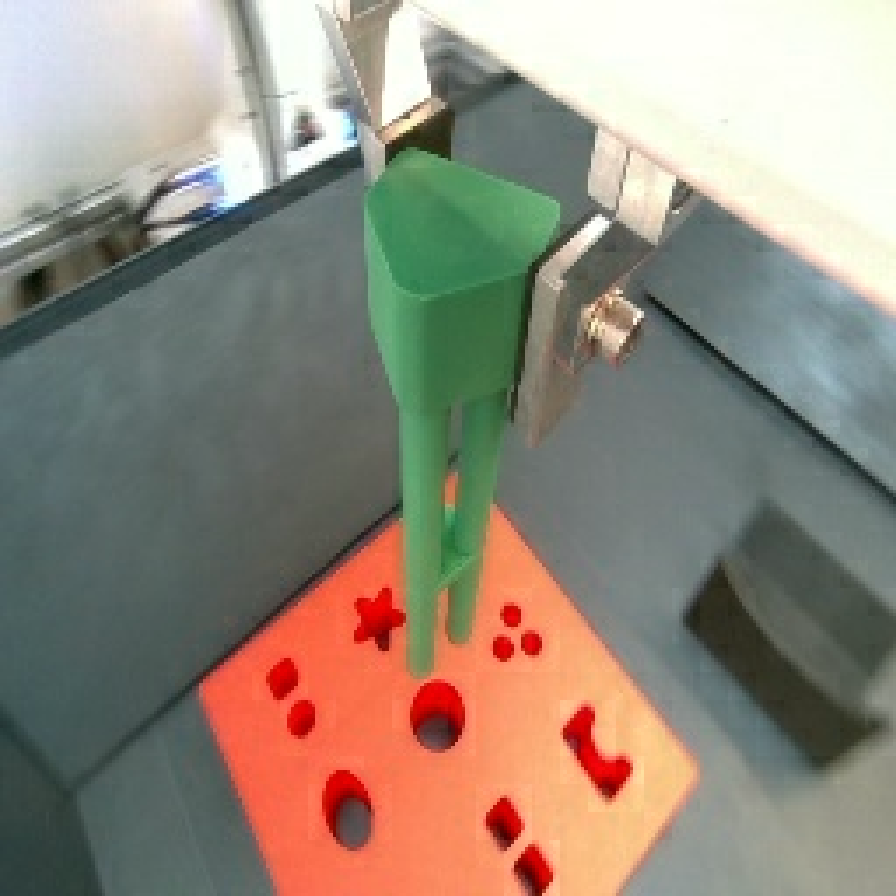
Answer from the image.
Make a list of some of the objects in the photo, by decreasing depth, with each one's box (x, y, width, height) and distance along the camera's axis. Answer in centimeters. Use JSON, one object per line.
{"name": "dark gray block", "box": [686, 508, 210, 255], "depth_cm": 42.8}
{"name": "red board with holes", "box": [203, 511, 493, 385], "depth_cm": 34.1}

